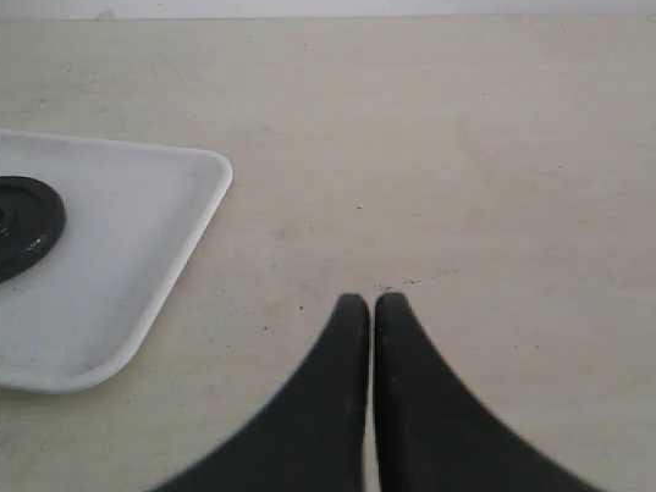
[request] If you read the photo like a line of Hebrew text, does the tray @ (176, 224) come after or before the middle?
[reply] after
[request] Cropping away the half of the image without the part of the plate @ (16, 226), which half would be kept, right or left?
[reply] left
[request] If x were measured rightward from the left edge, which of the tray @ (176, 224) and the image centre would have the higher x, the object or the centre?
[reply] the centre
